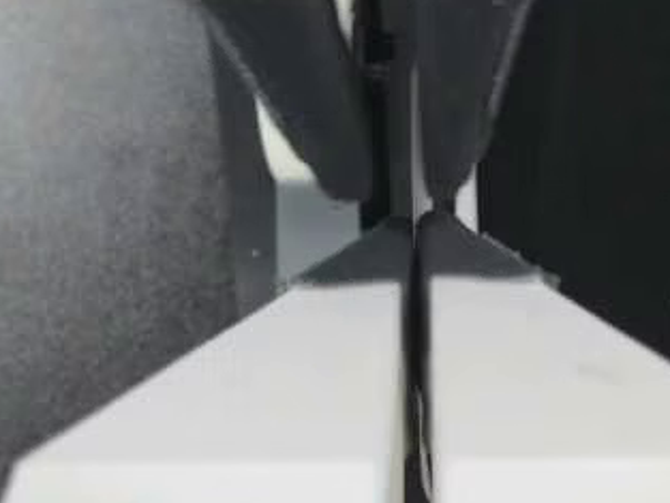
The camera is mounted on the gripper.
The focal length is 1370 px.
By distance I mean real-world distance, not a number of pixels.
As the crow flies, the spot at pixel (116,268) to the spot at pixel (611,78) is 13.9 cm.
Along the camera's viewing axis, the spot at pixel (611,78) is 33.9 cm out.
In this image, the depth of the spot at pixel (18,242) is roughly 37.0 cm.
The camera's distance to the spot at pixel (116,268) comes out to 36.7 cm.
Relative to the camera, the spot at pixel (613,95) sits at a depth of 34.0 cm.
